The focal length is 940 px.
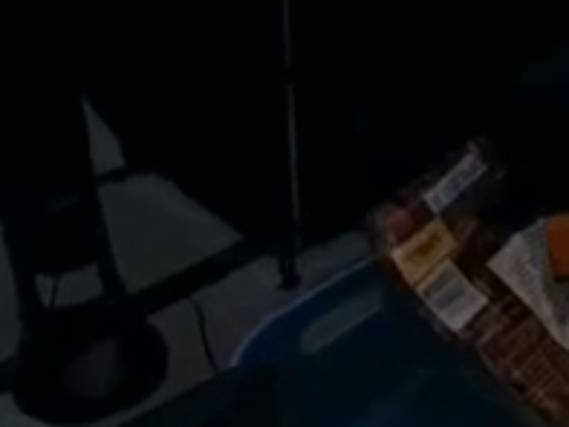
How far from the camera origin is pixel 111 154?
7.754 feet

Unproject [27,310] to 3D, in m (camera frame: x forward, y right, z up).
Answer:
(1.656, -0.402, -0.159)

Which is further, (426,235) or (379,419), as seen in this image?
(379,419)

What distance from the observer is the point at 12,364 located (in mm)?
1738

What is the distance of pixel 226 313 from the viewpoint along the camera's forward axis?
6.036 feet

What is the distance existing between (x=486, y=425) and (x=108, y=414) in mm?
1271

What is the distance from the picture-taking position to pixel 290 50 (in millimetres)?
1669

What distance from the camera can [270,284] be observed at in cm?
190.5

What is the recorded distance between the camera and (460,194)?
0.971ft

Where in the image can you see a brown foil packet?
[506,301]

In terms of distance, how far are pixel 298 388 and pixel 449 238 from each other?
0.128 m

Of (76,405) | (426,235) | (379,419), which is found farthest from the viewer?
(76,405)

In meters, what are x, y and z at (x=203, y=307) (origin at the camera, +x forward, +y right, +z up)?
(1.861, -0.142, -0.179)

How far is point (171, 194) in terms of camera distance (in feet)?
7.197

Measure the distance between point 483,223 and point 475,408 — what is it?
0.164 meters

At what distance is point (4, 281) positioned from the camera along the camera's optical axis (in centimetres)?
194.5

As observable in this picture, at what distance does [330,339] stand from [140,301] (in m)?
1.514
